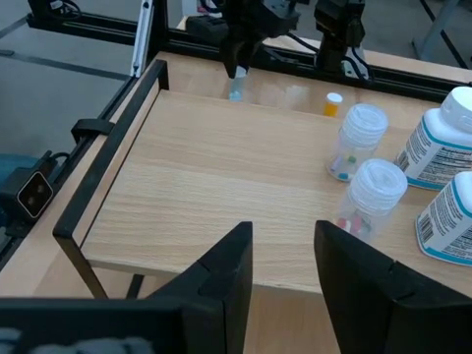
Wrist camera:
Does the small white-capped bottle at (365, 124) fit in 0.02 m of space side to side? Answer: No.
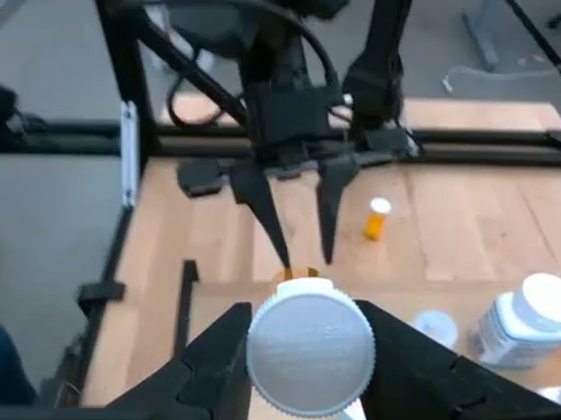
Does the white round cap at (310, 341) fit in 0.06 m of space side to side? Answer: Yes.
